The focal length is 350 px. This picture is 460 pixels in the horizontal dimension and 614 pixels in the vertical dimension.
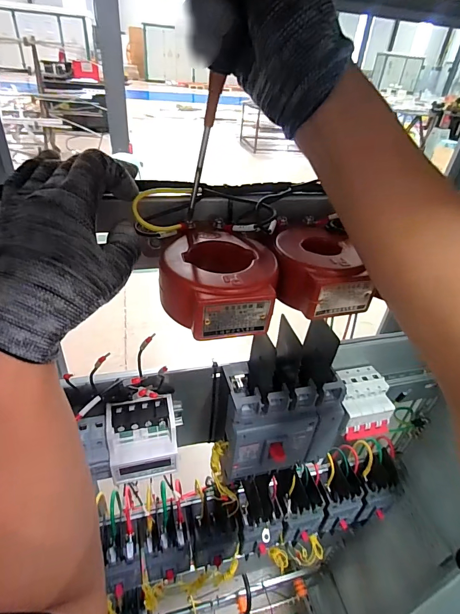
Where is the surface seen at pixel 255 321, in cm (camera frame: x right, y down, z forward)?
(1.8, 1.0, 24.8)

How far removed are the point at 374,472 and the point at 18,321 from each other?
69.4 centimetres

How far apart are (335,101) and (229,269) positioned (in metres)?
0.122

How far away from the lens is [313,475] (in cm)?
65.3

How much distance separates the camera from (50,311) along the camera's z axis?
214mm

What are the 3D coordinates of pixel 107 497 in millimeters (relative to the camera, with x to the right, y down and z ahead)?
(-198, 309, 572)

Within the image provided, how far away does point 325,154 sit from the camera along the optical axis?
229 mm

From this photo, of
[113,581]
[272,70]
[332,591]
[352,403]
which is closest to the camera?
[272,70]

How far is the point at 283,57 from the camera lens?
198 millimetres

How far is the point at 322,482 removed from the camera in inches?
26.73

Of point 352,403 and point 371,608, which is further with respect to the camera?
point 371,608

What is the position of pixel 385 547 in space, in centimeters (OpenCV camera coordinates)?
(38.6, 59.6, 87.8)

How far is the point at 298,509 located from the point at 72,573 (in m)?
0.482

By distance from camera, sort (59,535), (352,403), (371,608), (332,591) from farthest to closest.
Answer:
(332,591), (371,608), (352,403), (59,535)

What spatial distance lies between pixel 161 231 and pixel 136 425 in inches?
9.52

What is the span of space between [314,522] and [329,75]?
70.8cm

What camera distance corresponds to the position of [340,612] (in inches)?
43.08

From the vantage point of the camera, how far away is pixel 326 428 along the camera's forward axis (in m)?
0.447

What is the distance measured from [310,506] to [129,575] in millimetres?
325

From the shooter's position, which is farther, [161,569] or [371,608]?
[371,608]

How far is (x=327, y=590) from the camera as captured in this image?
1154 mm

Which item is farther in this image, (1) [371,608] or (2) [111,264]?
(1) [371,608]

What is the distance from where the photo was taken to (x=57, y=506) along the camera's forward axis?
24.9 cm
